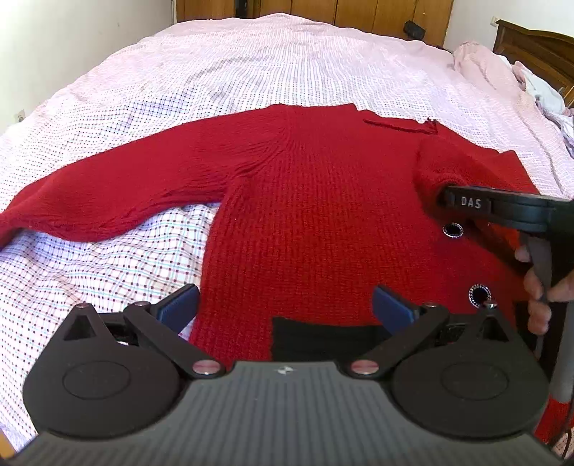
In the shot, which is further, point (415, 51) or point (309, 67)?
point (415, 51)

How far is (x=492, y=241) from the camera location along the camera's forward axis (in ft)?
0.65

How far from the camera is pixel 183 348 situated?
0.07 m

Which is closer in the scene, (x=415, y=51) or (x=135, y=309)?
(x=135, y=309)

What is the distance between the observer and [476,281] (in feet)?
0.56

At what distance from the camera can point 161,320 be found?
91mm

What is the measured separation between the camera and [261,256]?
17.9cm

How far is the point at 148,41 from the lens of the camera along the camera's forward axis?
65.2cm

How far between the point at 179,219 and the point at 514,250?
30.7 centimetres

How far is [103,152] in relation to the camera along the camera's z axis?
240 mm

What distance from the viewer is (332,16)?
1.83 m

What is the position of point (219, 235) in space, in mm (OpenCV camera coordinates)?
(-49, 7, 180)

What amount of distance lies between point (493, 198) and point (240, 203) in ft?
0.64

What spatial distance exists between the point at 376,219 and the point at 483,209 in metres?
0.09

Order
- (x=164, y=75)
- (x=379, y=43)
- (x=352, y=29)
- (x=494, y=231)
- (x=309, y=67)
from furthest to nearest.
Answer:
(x=352, y=29) > (x=379, y=43) > (x=309, y=67) > (x=164, y=75) > (x=494, y=231)

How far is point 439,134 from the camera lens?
330 millimetres

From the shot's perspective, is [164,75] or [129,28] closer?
[164,75]

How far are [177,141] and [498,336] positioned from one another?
0.994 ft

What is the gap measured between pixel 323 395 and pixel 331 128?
0.976ft

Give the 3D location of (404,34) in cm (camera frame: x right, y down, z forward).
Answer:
(110.9, -183.7, 186.9)

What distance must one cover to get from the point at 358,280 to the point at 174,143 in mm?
224

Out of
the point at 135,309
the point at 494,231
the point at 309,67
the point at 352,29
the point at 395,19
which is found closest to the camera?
the point at 135,309

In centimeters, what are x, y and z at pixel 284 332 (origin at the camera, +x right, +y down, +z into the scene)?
(-0.3, 6.4, 15.0)
